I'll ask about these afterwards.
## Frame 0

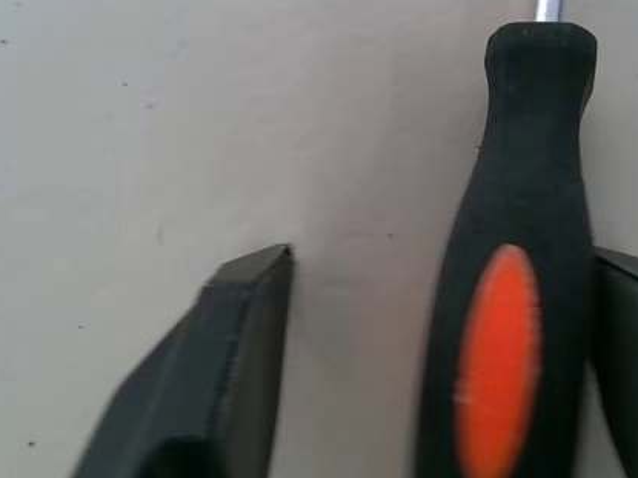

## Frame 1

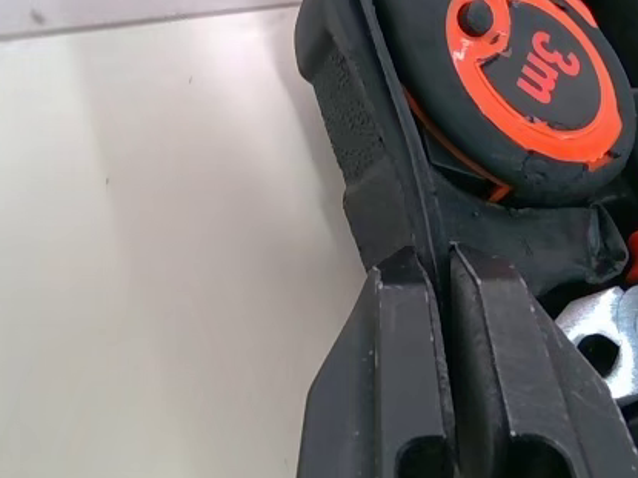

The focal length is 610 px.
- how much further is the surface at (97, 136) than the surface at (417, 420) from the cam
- 2.5 in
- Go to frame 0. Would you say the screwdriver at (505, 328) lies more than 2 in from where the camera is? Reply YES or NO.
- YES
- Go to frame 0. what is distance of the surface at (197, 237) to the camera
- 4.2 in
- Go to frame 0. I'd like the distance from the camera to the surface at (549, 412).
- 3.1 in
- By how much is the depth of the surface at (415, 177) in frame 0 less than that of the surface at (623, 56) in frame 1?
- 1.6 in
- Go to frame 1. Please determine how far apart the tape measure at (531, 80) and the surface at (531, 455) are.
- 3.1 in
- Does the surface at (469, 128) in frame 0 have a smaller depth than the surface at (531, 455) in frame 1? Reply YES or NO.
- NO
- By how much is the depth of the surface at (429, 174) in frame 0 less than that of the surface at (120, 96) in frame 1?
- 1.0 in
